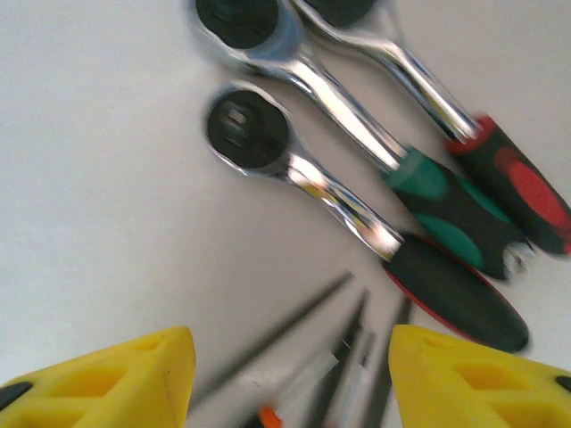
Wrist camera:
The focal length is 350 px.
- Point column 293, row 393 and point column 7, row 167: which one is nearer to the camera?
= point column 7, row 167
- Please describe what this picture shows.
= The picture shows three ratchets with coloured handles and several slender, rod-like items on a pale surface, with two yellow gripper fingers at the bottom edge.
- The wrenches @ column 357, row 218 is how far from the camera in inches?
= 4.9
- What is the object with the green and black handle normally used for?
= It is a ratchet, normally used for tightening or loosening nuts and bolts.
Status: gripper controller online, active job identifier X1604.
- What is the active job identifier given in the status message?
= X1604
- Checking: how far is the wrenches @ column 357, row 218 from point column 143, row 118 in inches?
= 3.3
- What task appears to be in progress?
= Possibly picking up or sorting hand tools.
